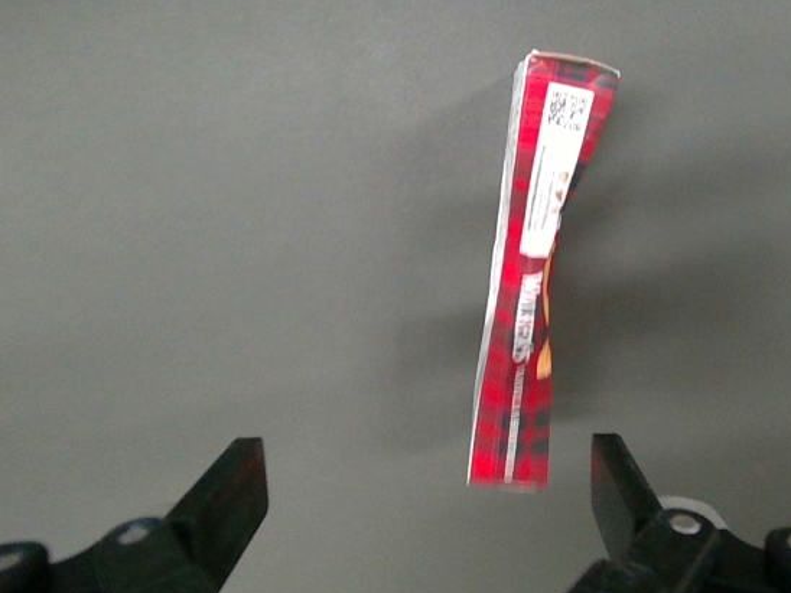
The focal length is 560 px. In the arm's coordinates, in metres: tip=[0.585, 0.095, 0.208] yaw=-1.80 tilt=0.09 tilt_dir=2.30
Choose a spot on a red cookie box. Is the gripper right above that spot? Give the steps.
Red cookie box: pixel (533, 284)
Spot straight below the gripper: (461, 266)
Gap right in the picture ≈ 0.038 m
Gap up in the picture ≈ 0.020 m, after correcting for the viewing angle (in raw pixels, the point is below the landing spot)
Picture right, in the arm's axes = (cos(yaw), sin(yaw)) = (cos(-1.80), sin(-1.80)) = (-0.227, -0.974)
Picture up, in the arm's axes = (-sin(yaw), cos(yaw)) = (0.974, -0.227)
Move = gap right * picture right + gap up * picture up = 0.038 * (-0.227, -0.974) + 0.020 * (0.974, -0.227) = (0.011, -0.042) m
New position = tip + move = (0.585, 0.095) + (0.011, -0.042) = (0.596, 0.053) m
Distance to move = sqrt(0.011^2 + (-0.042)^2) = 0.043 m
Lined up (within 0.02 m)? 0.043 >= 0.02, so no
